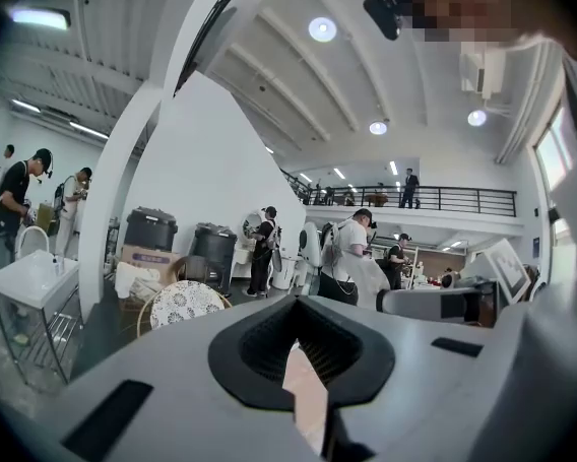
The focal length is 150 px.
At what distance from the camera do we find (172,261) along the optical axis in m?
1.404

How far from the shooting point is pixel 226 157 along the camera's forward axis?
8.261 feet

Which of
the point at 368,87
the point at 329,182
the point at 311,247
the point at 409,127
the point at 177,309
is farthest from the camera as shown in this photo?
the point at 329,182

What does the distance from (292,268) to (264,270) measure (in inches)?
39.46

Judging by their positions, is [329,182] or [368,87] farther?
[329,182]

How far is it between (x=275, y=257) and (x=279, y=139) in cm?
681.0

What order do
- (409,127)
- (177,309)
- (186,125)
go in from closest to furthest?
(177,309) → (186,125) → (409,127)

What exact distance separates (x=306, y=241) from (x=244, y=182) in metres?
2.070

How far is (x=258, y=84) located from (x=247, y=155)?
395.5 centimetres

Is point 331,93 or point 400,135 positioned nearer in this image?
point 331,93

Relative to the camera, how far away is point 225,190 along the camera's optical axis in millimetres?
2609

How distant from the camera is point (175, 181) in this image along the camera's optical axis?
6.534ft

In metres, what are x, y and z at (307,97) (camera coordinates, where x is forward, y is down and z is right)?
(4.554, -4.965, 0.686)

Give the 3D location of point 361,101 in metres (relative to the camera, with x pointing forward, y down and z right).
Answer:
(4.094, -4.627, 2.590)

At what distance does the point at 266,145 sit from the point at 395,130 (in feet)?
20.126

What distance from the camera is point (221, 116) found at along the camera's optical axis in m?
2.285

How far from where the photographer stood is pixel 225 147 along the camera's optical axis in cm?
246.2

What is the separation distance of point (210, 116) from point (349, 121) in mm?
5350

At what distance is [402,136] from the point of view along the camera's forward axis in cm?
448.8

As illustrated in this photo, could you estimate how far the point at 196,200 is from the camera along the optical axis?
2284 millimetres

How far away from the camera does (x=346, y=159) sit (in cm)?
606.4

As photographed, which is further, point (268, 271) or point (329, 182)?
point (329, 182)

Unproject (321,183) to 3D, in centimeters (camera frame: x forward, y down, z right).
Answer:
(907.4, -295.3, 204.2)
